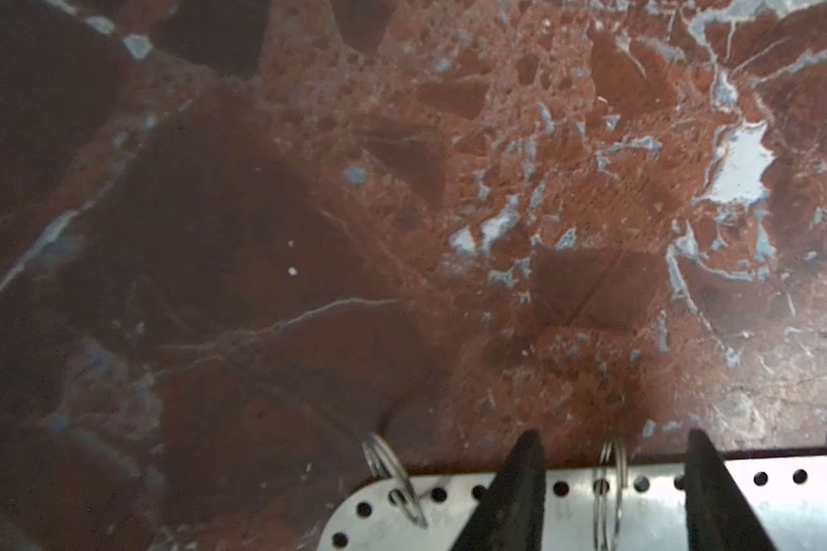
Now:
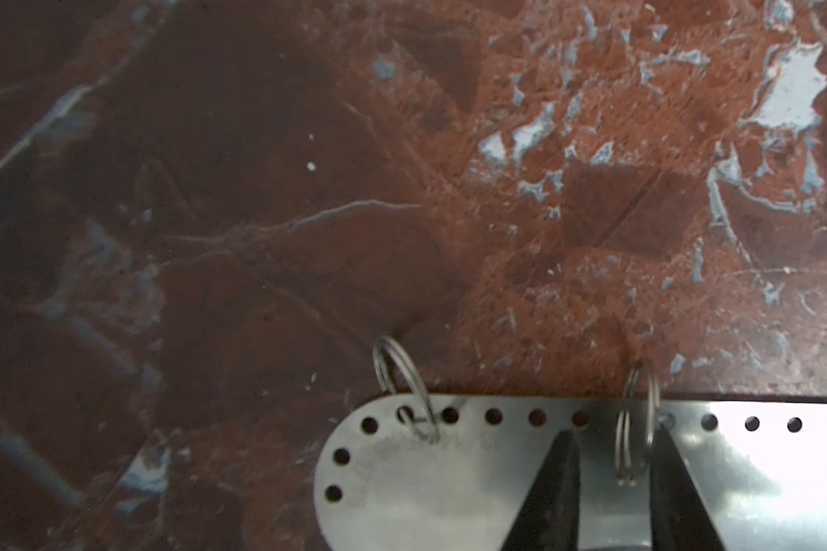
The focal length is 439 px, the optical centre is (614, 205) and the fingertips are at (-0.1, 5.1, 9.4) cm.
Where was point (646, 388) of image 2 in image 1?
[615, 459]
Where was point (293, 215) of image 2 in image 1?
[279, 317]
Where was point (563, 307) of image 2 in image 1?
[538, 385]
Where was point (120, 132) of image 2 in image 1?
[108, 252]
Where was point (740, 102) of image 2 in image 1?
[692, 182]
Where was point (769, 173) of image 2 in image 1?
[724, 245]
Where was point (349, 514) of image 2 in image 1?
out of view
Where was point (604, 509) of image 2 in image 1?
out of view
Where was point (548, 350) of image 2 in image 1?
[527, 426]
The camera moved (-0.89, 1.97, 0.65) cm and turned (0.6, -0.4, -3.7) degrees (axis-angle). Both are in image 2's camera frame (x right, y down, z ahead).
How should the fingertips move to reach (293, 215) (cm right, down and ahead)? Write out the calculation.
Same point in image 1: (279, 317)
Lens distortion: small
Without the rotation = (279, 317) rotated by (-0.6, 0.4, 3.7) degrees = (276, 300)
Parallax in y = 300 − 215 = 85 px
Pixels from centre = 300 − 205 = 95 px
Depth = (focal length × move down − pixels from centre × move ahead) / parallax = (439 × 1.97 − 95 × 0.65) / 85 = (864.83 − 61.75) / 85 = 803.08 / 85 = 9.4 cm
Right of the camera = (x − centre x) × depth / focal length = (293 − 614) × 9.4 / 439 = -6.9 cm
Down from the camera = (y − centre y) × depth / focal length = (215 − 205) × 9.4 / 439 = 0.2 cm
From the fingertips = (right, down, depth) − fingertips = (-6.9, 0.2, 9.4) − (-0.1, 5.1, 9.4) = (-6.8, -4.9, 0.0) cm
Between the fingers? no
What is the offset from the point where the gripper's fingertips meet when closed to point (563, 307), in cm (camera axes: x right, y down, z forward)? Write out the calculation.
Same point in image 1: (538, 385)
Lens distortion: small
Without the rotation = (538, 385) rotated by (-0.6, 0.4, 3.7) degrees = (529, 385)
Parallax in y = 385 − 307 = 78 px
Pixels from centre = 385 − 205 = 180 px
Depth = (focal length × move down − pixels from centre × move ahead) / parallax = (439 × 1.97 − 180 × 0.65) / 78 = (864.83 − 117) / 78 = 747.83 / 78 = 9.6 cm
Right of the camera = (x − centre x) × depth / focal length = (563 − 614) × 9.6 / 439 = -1.1 cm
Down from the camera = (y − centre y) × depth / focal length = (307 − 205) × 9.6 / 439 = 2.2 cm
From the fingertips = (right, down, depth) − fingertips = (-1.1, 2.2, 9.6) − (-0.1, 5.1, 9.4) = (-1.0, -2.9, 0.2) cm
Between the fingers? no
